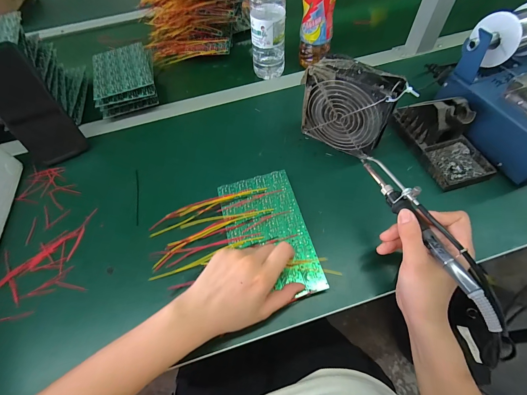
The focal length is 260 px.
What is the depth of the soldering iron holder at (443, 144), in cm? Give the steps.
Opposite edges: (427, 101), (458, 188)
Physical size parallel to the image plane ≈ 13.4 cm
Apparent size = √((458 - 427)² + (188 - 101)²) = 92 px
Depth = focal length · physical size / apparent size = 260 · 13.4 / 92 = 37.9 cm
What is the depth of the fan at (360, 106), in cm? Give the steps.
Opposite edges: (318, 61), (417, 97)
Physical size parallel to the image plane ≈ 15.3 cm
Apparent size = √((417 - 318)² + (97 - 61)²) = 105 px
Depth = focal length · physical size / apparent size = 260 · 15.3 / 105 = 37.9 cm
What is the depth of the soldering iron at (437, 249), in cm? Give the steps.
Opposite edges: (366, 156), (508, 335)
Physical size parallel to the image plane ≈ 23.2 cm
Apparent size = √((508 - 366)² + (335 - 156)²) = 228 px
Depth = focal length · physical size / apparent size = 260 · 23.2 / 228 = 26.5 cm
